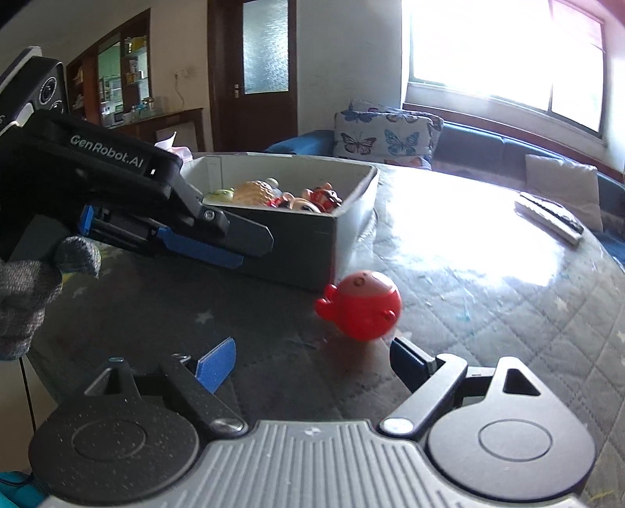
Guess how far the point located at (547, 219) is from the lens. around 38.2cm
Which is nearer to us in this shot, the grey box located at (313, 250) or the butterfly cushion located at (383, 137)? the grey box
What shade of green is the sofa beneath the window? It's blue, not green.
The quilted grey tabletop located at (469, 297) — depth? around 24.1cm
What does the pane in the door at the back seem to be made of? It seems to be made of textured, frosted glass.
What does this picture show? A gripper faces a shiny quilted grey surface with a round red toy and an open box of small toys on it, in a room with a blue sofa by a bright window.
